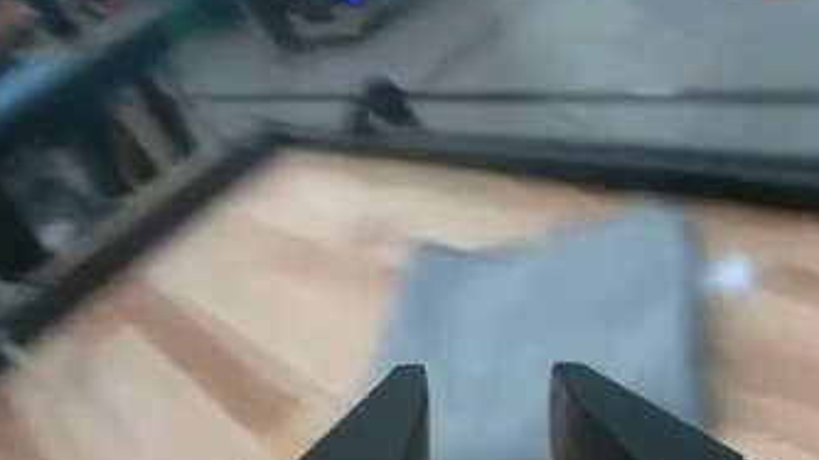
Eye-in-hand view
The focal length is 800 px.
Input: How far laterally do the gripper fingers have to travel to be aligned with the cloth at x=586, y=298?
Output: Right: 6.6 centimeters.
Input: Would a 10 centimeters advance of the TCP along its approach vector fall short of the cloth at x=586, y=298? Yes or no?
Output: Yes.
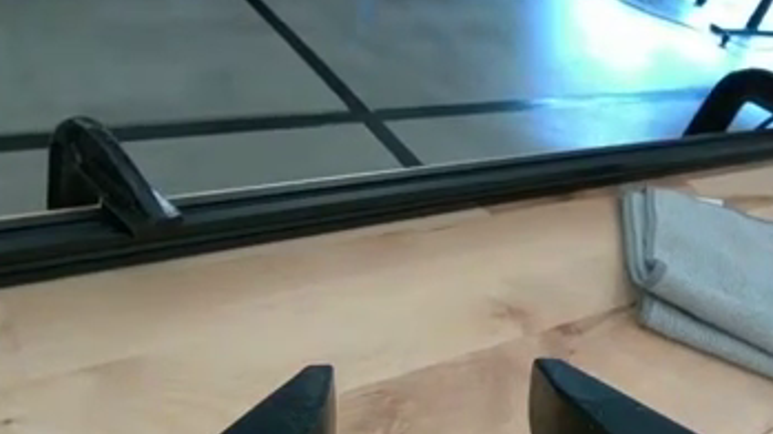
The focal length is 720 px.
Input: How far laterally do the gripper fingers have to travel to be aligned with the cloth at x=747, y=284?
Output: Right: 20.8 centimeters.
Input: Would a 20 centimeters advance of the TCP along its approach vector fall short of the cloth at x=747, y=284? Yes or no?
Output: Yes.
